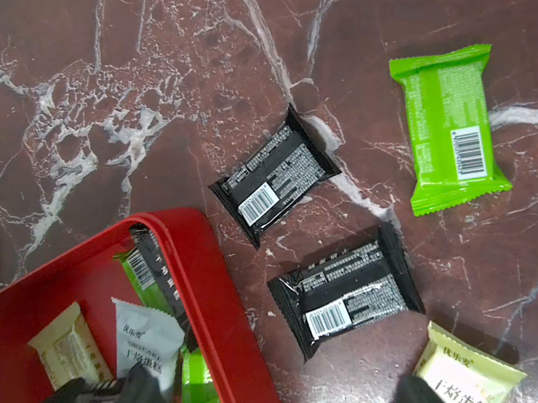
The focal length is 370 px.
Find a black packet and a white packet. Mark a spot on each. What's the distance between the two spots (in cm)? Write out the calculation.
Black packet: pixel (279, 174), depth ≈ 24.4 cm
White packet: pixel (151, 336), depth ≈ 25.0 cm
Difference in the image plane ≈ 13.4 cm
Depth difference = 25.0 − 24.4 = 0.6 cm
Straight-line distance = √(difference in the image plane² + depth difference²) = √(13.4² + 0.6²) = 13.4 cm
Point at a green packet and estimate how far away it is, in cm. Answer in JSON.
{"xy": [459, 174], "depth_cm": 21.1}
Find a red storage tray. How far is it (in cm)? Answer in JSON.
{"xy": [81, 277], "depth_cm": 30.8}
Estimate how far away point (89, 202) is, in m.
0.308
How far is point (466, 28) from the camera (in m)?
0.222
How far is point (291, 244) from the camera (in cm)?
25.6
